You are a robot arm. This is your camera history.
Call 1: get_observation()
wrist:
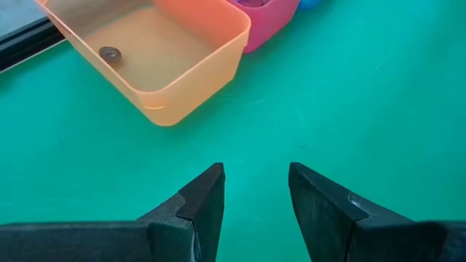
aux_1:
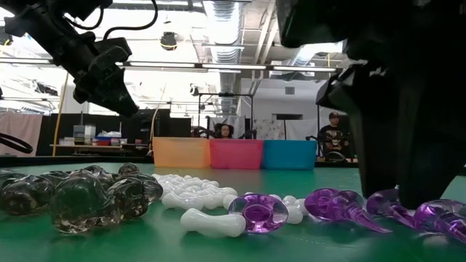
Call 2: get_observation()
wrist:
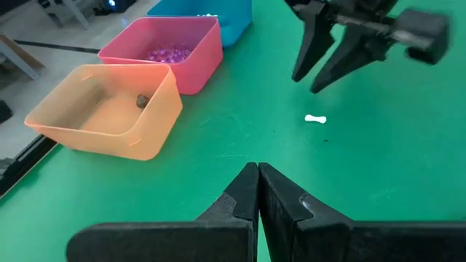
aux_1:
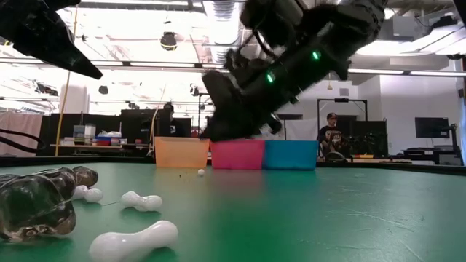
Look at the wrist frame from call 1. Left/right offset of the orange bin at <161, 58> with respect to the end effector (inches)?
left 3.8
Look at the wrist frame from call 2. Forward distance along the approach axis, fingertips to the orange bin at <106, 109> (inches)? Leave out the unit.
12.0
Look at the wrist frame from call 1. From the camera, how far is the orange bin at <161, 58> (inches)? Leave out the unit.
10.8
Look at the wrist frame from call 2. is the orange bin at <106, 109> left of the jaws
yes
